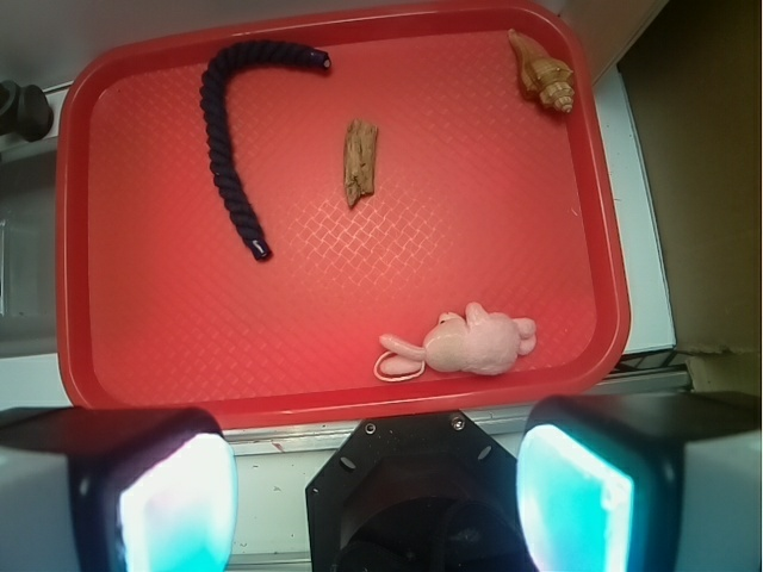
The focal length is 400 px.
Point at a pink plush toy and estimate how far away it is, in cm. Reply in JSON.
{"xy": [471, 341], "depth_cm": 25.2}
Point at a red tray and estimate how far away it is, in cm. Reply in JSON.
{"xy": [121, 347], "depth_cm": 28.7}
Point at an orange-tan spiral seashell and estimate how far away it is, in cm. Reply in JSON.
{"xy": [543, 72], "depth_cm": 27.0}
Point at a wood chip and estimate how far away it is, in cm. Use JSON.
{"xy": [359, 159], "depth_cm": 28.7}
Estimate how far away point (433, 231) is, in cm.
28.9
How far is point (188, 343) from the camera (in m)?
0.286
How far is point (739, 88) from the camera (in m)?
0.191
